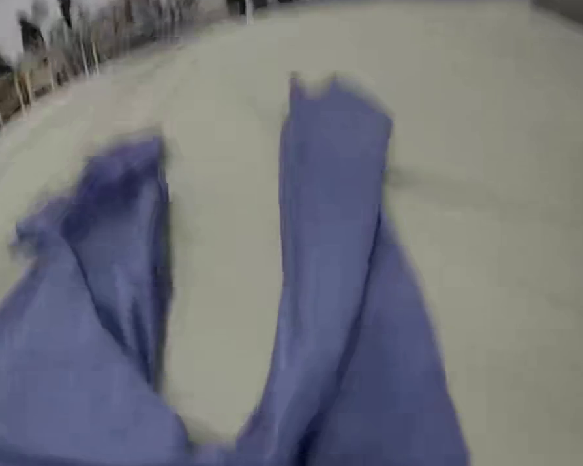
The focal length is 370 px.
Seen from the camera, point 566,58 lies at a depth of 56.9 centimetres.
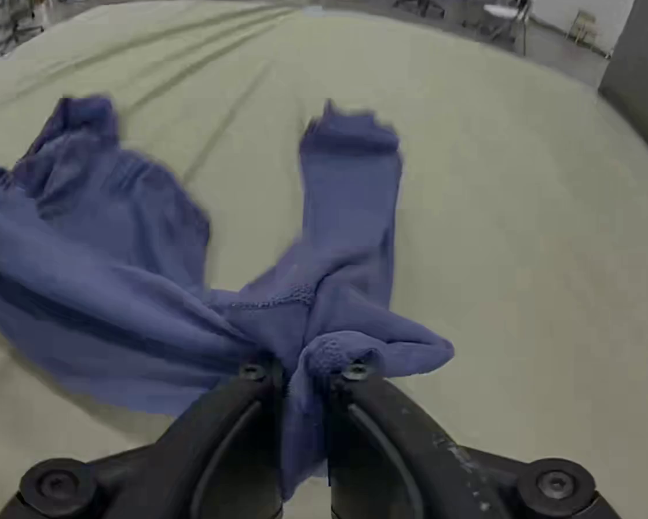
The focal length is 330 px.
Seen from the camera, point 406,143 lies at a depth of 39.1 centimetres.
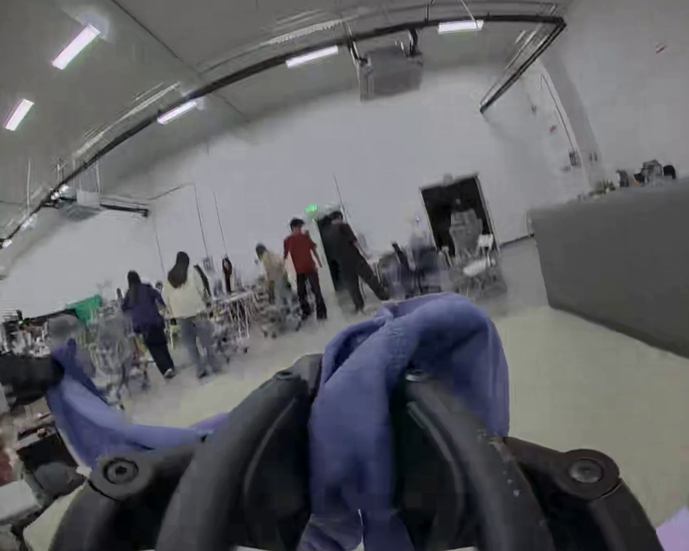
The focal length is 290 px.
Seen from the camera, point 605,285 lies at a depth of 84.6 centimetres.
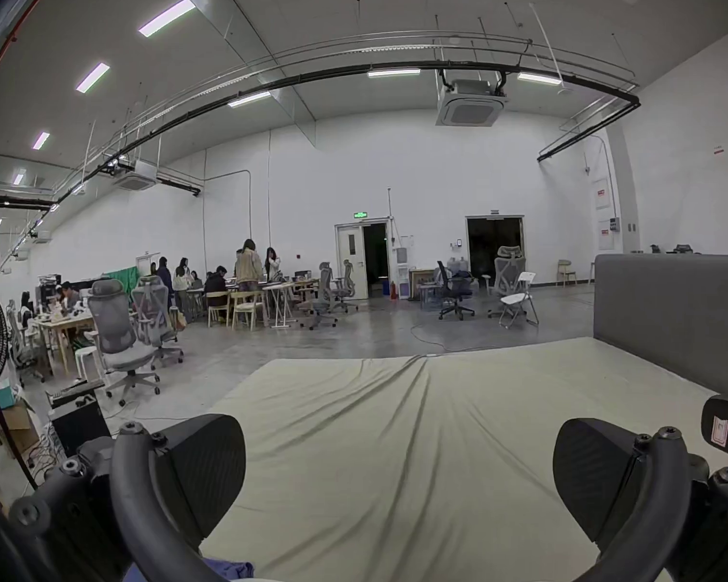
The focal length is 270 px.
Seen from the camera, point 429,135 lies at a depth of 648.8 centimetres.
